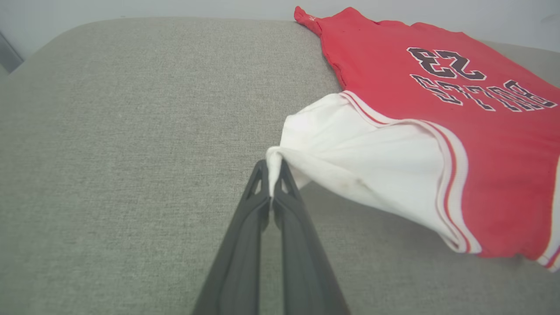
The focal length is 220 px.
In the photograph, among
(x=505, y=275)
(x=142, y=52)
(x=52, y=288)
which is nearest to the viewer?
(x=52, y=288)

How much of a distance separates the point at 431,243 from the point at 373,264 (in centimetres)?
4.9

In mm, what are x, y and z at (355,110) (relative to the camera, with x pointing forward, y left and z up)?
(181, -66, 34)

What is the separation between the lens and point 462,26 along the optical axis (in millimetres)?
536

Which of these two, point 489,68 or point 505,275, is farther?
point 489,68

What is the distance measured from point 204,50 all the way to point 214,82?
0.237 ft

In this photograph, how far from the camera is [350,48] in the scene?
0.927ft

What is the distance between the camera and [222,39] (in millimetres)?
294

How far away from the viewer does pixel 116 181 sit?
160 millimetres

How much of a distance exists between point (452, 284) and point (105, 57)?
410 millimetres

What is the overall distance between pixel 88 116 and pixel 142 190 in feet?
0.349

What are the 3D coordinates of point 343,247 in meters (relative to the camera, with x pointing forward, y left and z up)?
(0.146, -0.046, -0.067)

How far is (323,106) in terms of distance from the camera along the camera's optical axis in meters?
0.180

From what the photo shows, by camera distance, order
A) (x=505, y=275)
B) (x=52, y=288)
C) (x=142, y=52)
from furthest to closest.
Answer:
(x=142, y=52) > (x=505, y=275) > (x=52, y=288)

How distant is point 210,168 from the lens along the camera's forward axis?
170 millimetres

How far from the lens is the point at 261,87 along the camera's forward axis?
228mm

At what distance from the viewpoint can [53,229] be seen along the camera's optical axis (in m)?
0.140

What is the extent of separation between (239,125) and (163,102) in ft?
0.271

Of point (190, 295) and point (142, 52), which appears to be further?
point (142, 52)

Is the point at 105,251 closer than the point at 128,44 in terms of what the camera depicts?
Yes

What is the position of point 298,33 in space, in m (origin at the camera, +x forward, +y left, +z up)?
(0.322, -0.032, 0.179)

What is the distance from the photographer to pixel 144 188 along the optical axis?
0.520 feet

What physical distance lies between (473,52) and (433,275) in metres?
0.355
